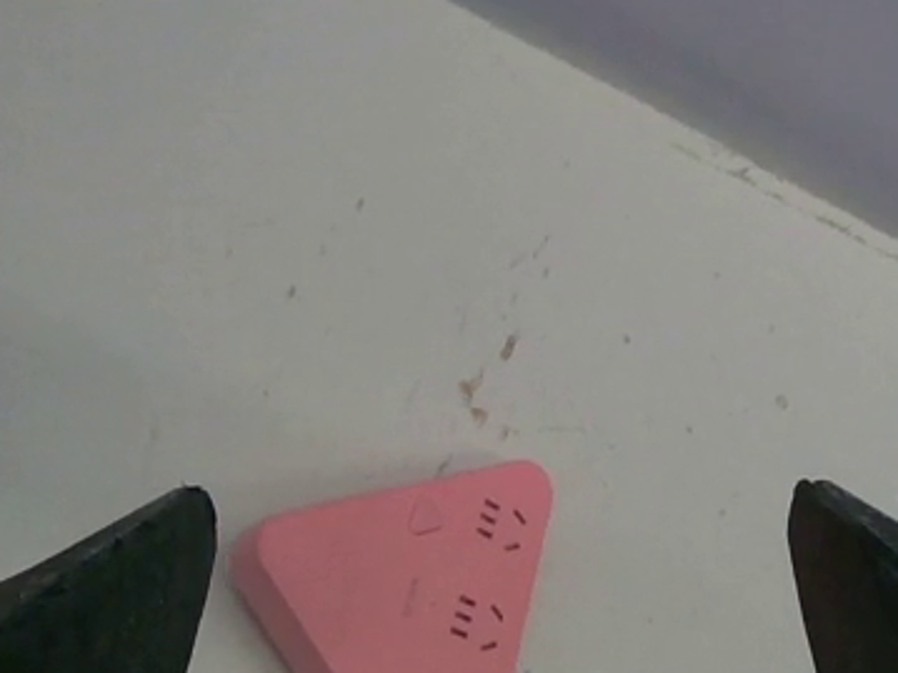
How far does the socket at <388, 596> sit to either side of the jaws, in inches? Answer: left: 2.1
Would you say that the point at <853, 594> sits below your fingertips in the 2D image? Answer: yes
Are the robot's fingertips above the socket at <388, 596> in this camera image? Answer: yes
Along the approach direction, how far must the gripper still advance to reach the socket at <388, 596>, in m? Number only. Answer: 0.089
